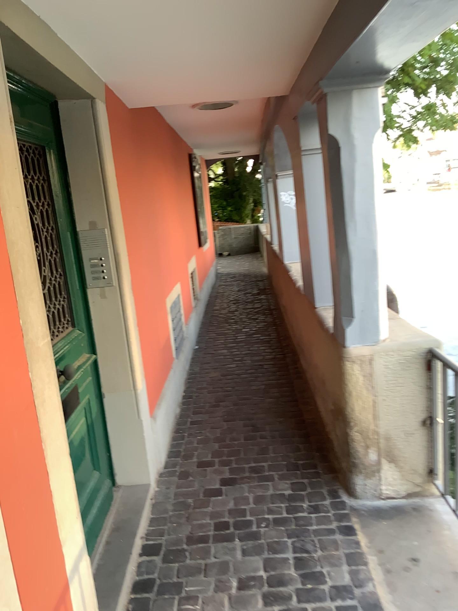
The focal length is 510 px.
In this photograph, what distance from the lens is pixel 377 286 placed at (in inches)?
88.9

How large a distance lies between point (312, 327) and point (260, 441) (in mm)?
799

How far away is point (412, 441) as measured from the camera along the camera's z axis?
237 centimetres

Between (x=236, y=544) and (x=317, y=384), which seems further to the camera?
(x=317, y=384)

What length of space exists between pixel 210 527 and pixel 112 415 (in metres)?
0.72

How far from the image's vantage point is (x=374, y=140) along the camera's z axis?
84.7 inches

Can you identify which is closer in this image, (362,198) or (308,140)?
(362,198)

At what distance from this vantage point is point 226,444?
3066 mm

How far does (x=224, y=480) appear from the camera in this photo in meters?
2.68

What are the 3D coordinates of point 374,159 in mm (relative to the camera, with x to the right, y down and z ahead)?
(614, -610, 2166)

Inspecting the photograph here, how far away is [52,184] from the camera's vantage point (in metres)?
2.15

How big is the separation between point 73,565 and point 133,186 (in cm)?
202

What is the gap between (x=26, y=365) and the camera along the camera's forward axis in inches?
50.2

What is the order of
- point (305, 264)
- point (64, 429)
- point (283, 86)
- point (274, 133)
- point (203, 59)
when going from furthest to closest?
1. point (274, 133)
2. point (305, 264)
3. point (283, 86)
4. point (203, 59)
5. point (64, 429)

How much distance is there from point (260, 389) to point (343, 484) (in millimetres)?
1440

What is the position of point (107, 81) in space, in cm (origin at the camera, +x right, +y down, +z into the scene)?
(-58, -105, 242)

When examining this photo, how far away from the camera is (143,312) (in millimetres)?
2916

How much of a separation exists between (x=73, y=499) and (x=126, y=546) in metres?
0.80

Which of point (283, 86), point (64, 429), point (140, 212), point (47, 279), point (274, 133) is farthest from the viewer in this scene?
point (274, 133)

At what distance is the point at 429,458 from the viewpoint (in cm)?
239

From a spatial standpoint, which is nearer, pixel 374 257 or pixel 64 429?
pixel 64 429

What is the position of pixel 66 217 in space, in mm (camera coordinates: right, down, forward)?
(-735, -389, 2299)

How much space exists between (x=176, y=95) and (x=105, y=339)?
142 centimetres
